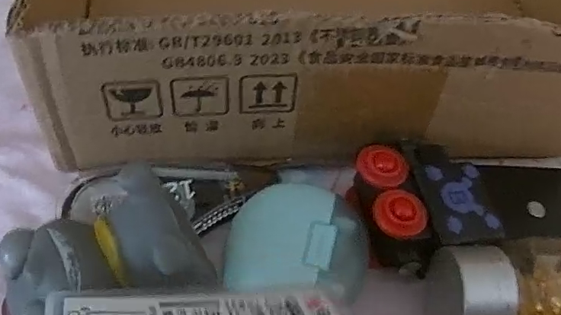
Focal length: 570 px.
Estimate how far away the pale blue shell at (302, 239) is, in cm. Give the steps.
Real size ≈ 4.9 cm
Opposite edges: (227, 233), (366, 245)
Apparent size = √((366 − 227)² + (245 − 233)²) = 140 px
Distance from the camera = focal length × real size ÷ apparent size = 570 × 4.9 ÷ 140 = 19.9 cm
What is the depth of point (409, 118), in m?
0.21
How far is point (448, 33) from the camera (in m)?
0.17
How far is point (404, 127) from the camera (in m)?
0.21
